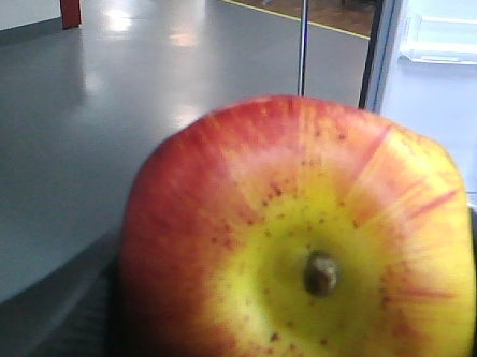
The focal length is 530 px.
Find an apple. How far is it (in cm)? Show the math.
Position in the image: (297, 249)
Edges: (123, 240), (471, 240)
Span in the image = 471 - 123 = 348 px
Actual span ≈ 6.1 cm
Depth = focal length * actual span / span in the image = 530 * 6.1 / 348 = 9.3 cm
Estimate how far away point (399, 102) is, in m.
1.107
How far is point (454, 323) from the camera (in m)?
0.088
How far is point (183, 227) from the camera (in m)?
0.089
